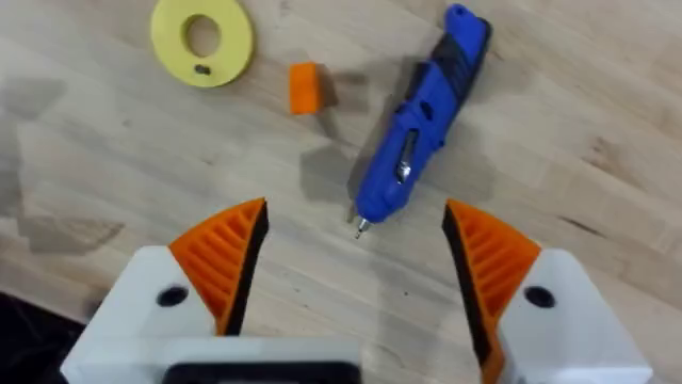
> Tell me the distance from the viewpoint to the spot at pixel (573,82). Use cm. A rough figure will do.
Roughly 37 cm.
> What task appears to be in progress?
The open gripper appears to be positioned to pick up an item from the table, although the exact task is not certain.
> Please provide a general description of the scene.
Several objects rest on a pale wooden surface: a yellow disc with a hole in it, a small orange block, and a blue and black tool with a metal tip. Two white and orange gripper fingers extend into view from the bottom of the image. A dark area is visible in the lower left corner.
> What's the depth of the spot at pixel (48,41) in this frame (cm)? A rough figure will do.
Roughly 36 cm.
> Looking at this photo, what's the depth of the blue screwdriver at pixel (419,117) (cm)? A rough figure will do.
Roughly 34 cm.
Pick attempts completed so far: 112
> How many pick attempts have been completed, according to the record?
112 pick attempts
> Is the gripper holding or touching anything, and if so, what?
The gripper does not appear to be holding anything.
